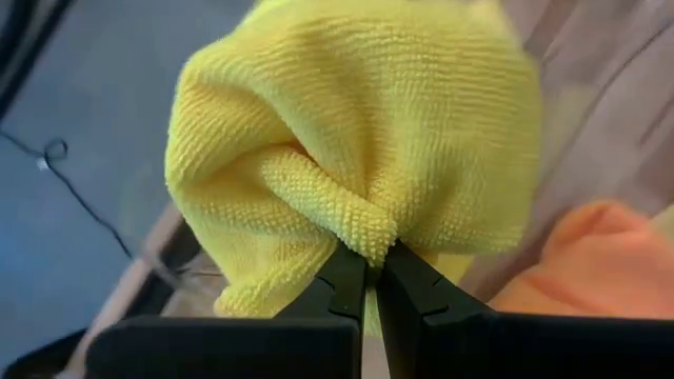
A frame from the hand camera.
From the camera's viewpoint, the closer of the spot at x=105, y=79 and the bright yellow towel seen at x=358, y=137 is the bright yellow towel seen at x=358, y=137.
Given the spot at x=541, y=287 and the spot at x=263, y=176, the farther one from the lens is the spot at x=541, y=287.
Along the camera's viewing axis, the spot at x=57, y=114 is 119.0 cm out.
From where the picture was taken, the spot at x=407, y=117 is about 9.1 cm away.
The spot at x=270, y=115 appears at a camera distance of 9.0 cm.
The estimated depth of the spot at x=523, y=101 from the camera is 9.6 cm.
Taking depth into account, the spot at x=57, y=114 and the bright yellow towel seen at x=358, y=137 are 150.8 cm apart.
